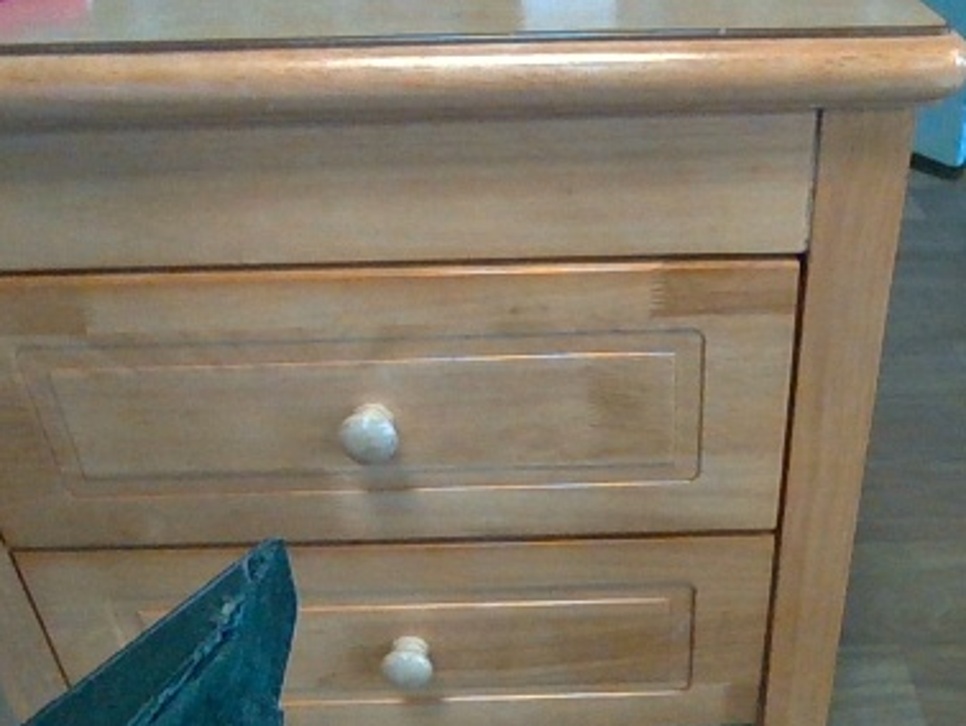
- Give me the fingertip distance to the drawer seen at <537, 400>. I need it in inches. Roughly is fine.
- About 14 in.
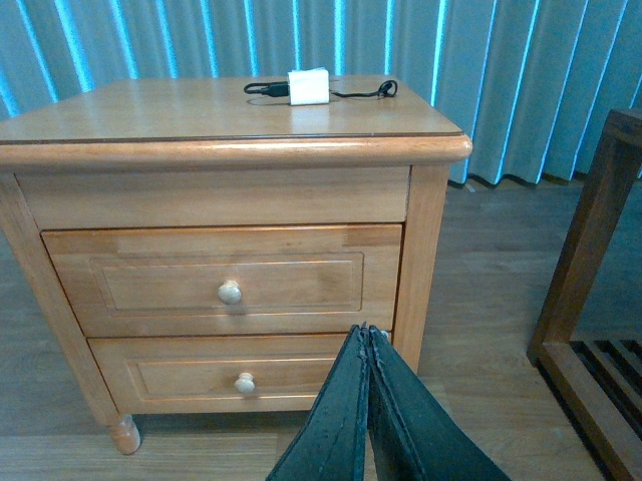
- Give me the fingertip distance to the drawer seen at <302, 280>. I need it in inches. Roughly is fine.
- About 13 in.
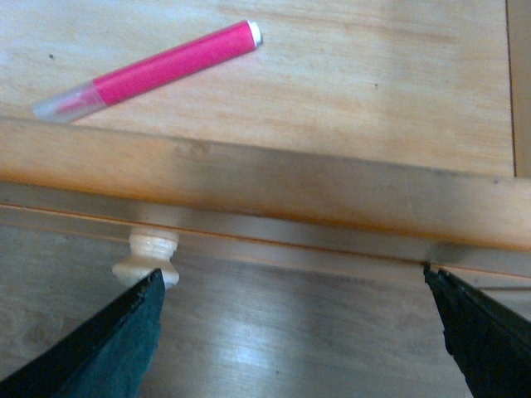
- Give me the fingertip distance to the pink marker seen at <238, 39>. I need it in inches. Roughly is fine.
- About 6 in.
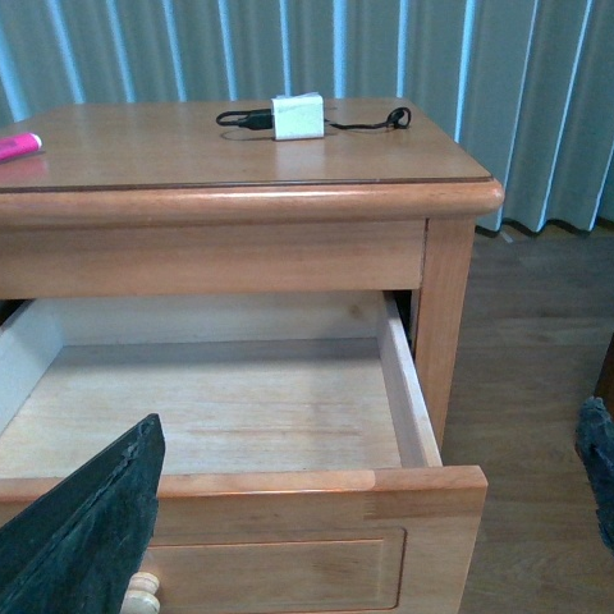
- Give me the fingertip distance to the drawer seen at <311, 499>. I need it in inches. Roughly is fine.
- About 6 in.
